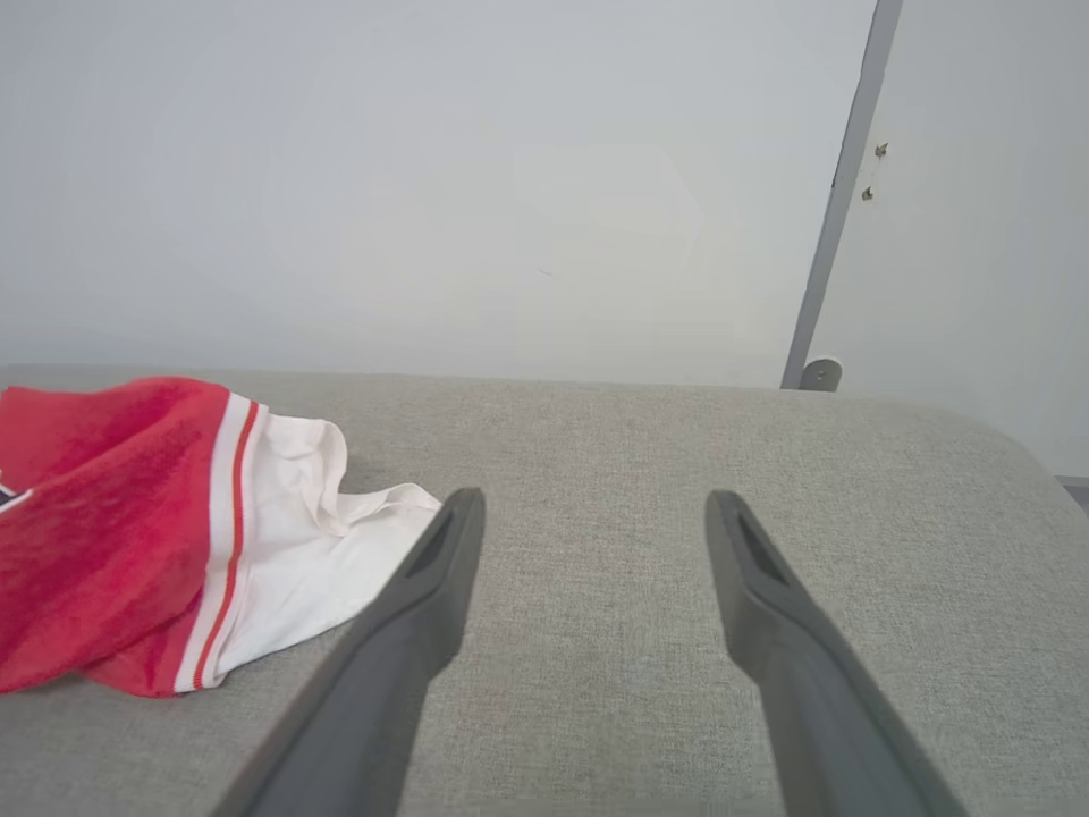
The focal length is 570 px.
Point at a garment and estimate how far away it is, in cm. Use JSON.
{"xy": [132, 546], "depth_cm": 22.3}
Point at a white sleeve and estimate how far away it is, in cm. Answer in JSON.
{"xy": [329, 540], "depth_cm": 26.8}
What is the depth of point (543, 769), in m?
0.21
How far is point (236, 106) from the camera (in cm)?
45.9
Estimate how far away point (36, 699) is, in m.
0.23
